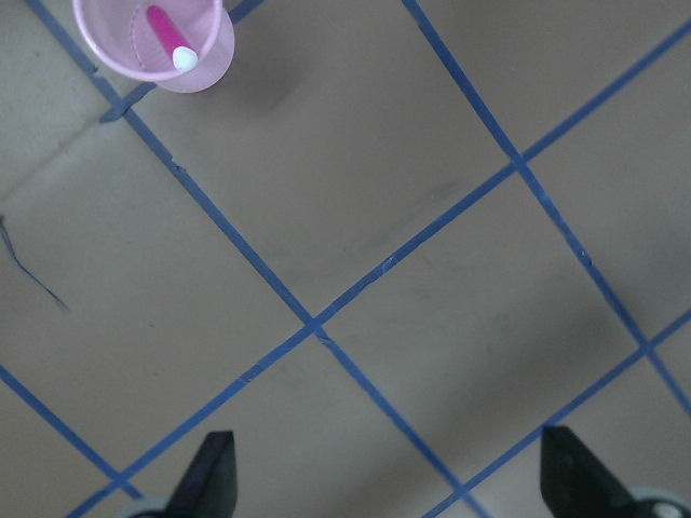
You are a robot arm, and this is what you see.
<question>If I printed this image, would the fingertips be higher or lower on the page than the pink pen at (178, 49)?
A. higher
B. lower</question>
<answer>B</answer>
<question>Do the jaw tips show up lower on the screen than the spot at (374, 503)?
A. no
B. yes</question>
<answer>A</answer>
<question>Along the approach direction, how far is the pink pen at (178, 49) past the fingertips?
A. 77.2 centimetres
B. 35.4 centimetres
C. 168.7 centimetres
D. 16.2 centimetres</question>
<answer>D</answer>
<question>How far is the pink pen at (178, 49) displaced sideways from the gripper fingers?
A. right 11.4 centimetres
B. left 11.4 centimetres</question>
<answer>B</answer>
